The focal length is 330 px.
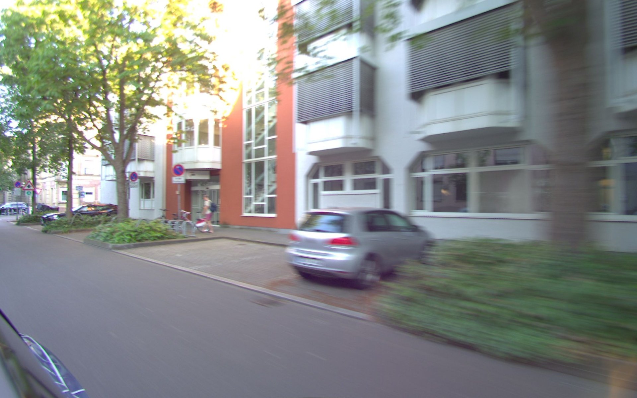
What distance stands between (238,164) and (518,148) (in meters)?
13.0

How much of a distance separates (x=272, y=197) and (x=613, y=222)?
40.9 feet

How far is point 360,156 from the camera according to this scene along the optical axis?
494 inches

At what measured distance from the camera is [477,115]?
28.8ft

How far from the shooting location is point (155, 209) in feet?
79.1

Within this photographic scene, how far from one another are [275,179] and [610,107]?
1234 centimetres

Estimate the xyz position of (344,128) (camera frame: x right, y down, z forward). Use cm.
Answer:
(109, -235, 1161)

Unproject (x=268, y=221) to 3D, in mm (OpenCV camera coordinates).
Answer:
(-2214, 1148, 16307)

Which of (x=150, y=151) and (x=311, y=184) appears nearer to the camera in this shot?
(x=311, y=184)

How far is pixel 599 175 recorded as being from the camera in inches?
146

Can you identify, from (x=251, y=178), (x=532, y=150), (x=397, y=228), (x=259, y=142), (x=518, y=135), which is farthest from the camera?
(x=251, y=178)

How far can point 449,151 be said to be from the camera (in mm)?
10676

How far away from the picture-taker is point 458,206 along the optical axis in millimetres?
15828

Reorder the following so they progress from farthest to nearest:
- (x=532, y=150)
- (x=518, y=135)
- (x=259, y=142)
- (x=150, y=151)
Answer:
(x=150, y=151), (x=259, y=142), (x=532, y=150), (x=518, y=135)

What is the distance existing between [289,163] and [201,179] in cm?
705

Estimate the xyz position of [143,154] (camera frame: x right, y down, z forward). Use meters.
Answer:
(-12.21, -3.05, 23.77)

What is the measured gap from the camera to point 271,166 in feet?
62.1

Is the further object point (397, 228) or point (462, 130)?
point (462, 130)

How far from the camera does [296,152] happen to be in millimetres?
14928

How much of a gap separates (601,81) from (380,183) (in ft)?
28.1

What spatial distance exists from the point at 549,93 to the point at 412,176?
7.45m

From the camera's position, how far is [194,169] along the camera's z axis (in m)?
18.8

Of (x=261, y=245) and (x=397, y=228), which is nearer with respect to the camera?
(x=397, y=228)
